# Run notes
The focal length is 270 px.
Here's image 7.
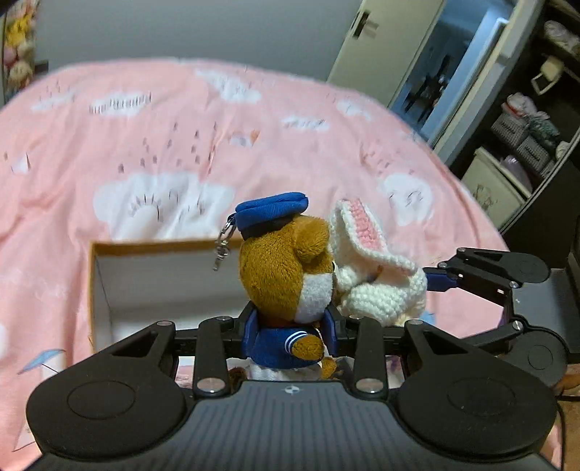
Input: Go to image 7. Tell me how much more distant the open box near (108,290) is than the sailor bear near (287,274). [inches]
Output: 3.7 inches
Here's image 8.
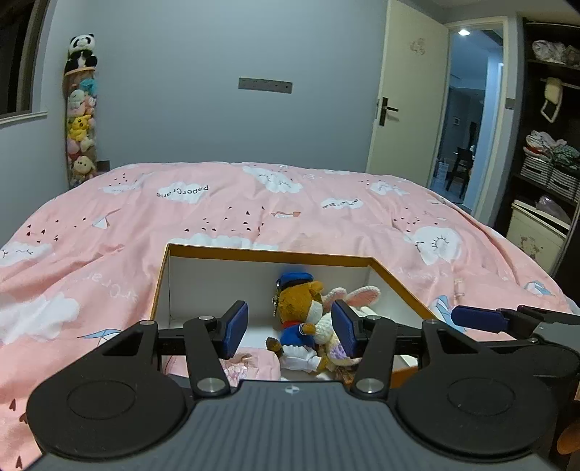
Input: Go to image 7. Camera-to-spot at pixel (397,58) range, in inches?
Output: 73.0 inches
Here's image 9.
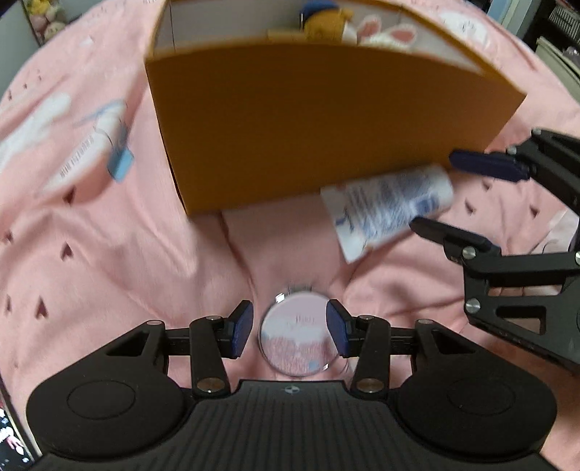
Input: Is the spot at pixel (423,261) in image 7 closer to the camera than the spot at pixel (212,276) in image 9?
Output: no
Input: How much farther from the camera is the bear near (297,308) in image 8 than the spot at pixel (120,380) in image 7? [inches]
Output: 10.1 inches
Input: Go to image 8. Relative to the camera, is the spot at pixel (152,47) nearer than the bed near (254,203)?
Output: no
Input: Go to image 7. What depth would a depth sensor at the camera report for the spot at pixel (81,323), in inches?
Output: 9.0 inches
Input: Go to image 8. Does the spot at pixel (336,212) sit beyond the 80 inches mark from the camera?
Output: no
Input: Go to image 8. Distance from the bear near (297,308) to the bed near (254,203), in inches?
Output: 19.3 inches
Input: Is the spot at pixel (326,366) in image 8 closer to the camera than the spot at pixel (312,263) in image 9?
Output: no
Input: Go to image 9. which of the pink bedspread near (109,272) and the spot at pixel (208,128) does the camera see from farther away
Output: the pink bedspread near (109,272)
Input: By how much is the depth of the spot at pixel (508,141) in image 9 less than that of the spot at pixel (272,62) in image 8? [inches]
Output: 60.9 inches
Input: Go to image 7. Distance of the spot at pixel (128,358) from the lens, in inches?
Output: 2.4 inches
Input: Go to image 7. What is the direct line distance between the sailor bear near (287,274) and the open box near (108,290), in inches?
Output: 8.0 inches
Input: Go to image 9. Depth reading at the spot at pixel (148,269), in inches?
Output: 6.1 inches
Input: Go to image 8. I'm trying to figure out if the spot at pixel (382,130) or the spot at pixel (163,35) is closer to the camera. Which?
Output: the spot at pixel (163,35)
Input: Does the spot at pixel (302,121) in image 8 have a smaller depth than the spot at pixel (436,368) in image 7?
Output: no
